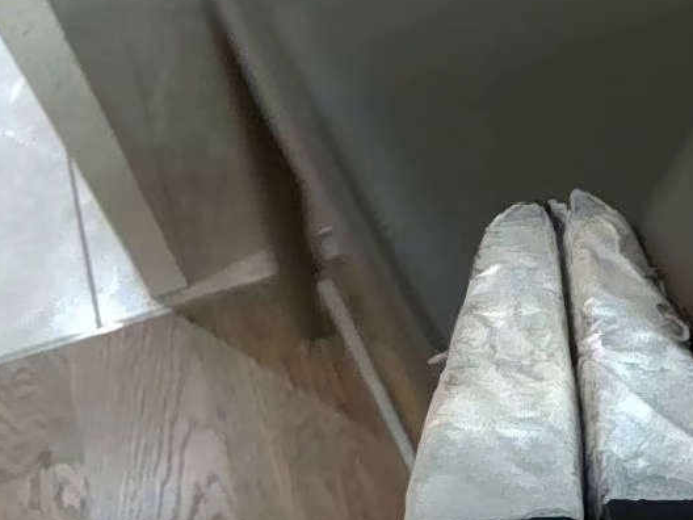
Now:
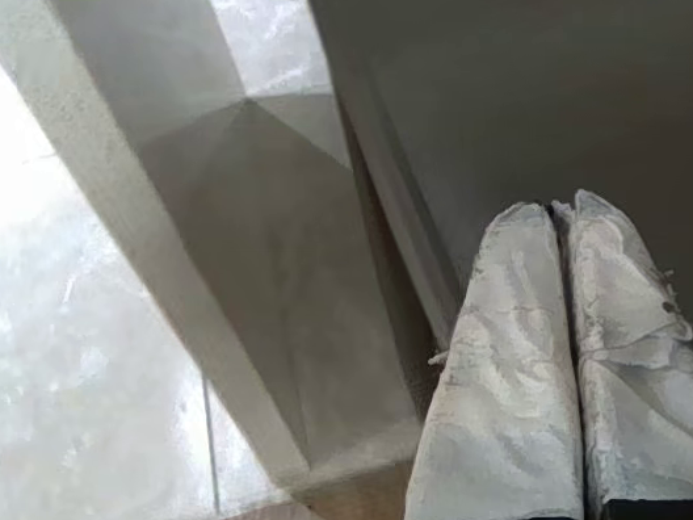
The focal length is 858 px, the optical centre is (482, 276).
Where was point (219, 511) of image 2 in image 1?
[101, 326]
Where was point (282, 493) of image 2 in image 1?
[163, 306]
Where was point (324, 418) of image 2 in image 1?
[201, 242]
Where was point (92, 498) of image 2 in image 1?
out of view
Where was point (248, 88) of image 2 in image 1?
out of view
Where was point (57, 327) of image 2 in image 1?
out of view
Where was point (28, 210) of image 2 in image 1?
out of view
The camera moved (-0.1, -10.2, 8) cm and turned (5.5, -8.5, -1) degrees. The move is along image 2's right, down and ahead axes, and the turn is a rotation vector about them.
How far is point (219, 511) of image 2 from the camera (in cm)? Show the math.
Same point in image 1: (101, 326)
Lens distortion: small
Corrected for the turn = (101, 326) rotated by (-5.5, 8.5, 1) degrees = (241, 399)
Disparity in y = 399 - 511 = -112 px
Pixels from centre = 399 - 276 = 123 px
Depth = (focal length * move down - pixels from centre * move ahead) / disparity = (858 * (-10.2) - 123 * 8) / (-112) = (-8751.6 - 984) / (-112) = -9735.6 / (-112) = 86.9 cm
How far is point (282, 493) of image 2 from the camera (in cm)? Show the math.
Same point in image 1: (163, 306)
Lens distortion: small
Corrected for the turn = (163, 306) rotated by (-5.5, 8.5, 1) degrees = (298, 382)
Disparity in y = 382 - 493 = -111 px
Pixels from centre = 382 - 276 = 106 px
Depth = (focal length * move down - pixels from centre * move ahead) / disparity = (858 * (-10.2) - 106 * 8) / (-111) = (-8751.6 - 848) / (-111) = -9599.6 / (-111) = 86.5 cm
